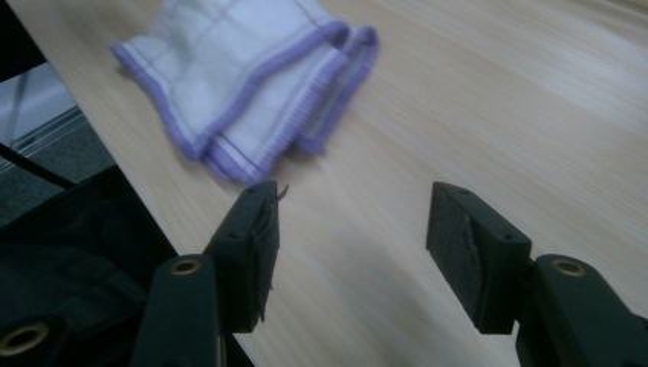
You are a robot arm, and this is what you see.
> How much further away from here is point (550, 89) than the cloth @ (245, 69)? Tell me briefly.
Subtracting the depth of the cloth @ (245, 69) from that of point (550, 89) gives 2.3 cm.
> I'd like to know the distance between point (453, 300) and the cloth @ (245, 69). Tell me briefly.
Taking depth into account, point (453, 300) and the cloth @ (245, 69) are 13.0 cm apart.
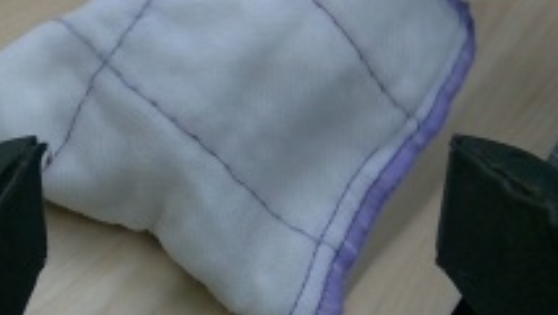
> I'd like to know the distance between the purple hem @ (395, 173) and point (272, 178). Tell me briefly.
Taking depth into account, the purple hem @ (395, 173) and point (272, 178) are 3.9 cm apart.
